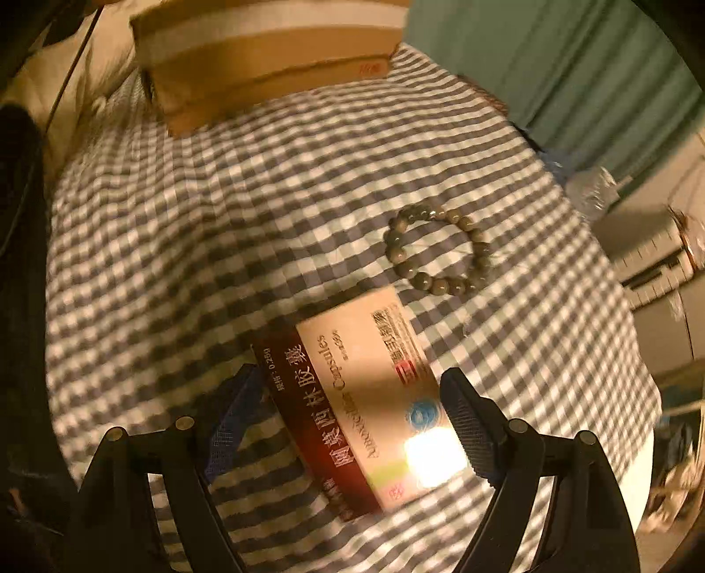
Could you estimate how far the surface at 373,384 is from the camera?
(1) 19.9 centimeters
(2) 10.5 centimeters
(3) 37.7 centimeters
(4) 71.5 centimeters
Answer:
(2) 10.5 centimeters
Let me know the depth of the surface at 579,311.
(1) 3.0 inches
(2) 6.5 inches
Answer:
(2) 6.5 inches
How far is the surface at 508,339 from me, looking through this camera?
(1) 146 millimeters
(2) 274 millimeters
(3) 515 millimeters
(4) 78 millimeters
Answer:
(1) 146 millimeters
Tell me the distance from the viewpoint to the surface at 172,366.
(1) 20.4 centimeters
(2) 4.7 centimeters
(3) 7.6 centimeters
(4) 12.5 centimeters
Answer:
(4) 12.5 centimeters
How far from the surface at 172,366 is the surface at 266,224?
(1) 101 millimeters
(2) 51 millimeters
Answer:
(1) 101 millimeters
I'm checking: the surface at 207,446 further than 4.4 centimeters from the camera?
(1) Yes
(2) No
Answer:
(1) Yes
